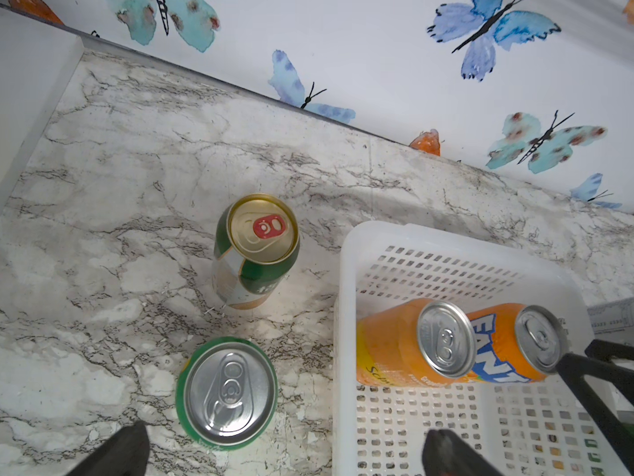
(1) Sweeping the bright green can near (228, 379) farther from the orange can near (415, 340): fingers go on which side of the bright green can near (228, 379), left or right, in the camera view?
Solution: right
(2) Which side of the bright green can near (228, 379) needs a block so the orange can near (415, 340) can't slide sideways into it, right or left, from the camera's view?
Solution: right
